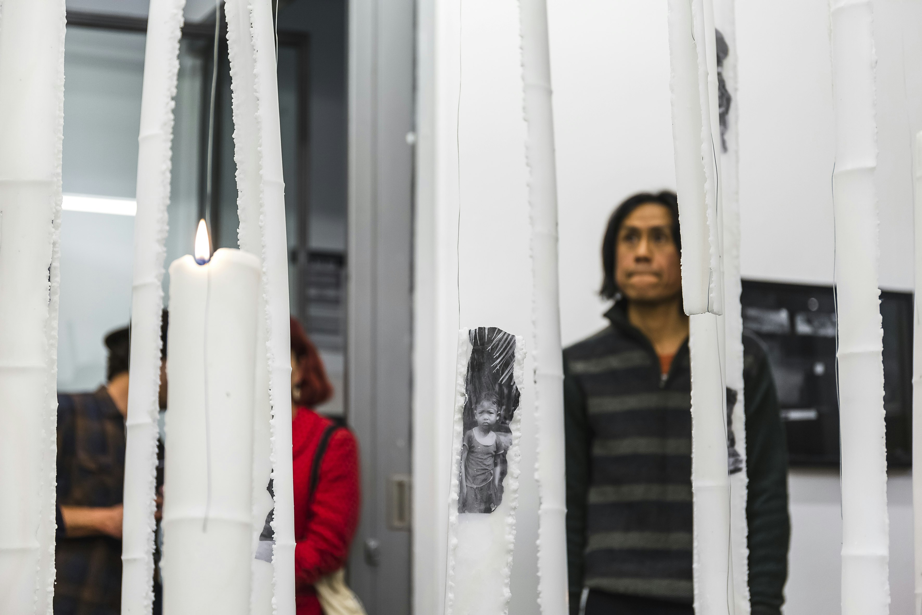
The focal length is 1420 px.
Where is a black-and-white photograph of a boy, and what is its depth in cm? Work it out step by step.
Pixel: (488, 419)
Edges: (478, 511), (495, 328)
Size in pixels = √((495 - 478)² + (511 - 328)²) = 184 px
Real size ≈ 14.9 cm
Distance = focal length · real size / size in pixels = 1420 · 14.9 / 184 = 115.0 cm
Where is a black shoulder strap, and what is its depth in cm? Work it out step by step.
Pixel: (319, 459)
Edges: (308, 503), (334, 421)
Size in pixels = √((334 - 308)² + (503 - 421)²) = 86 px
Real size ≈ 15.6 cm
Distance = focal length · real size / size in pixels = 1420 · 15.6 / 86 = 257.6 cm
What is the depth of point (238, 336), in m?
1.011
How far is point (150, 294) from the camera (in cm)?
112.9
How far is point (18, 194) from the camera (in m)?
1.100
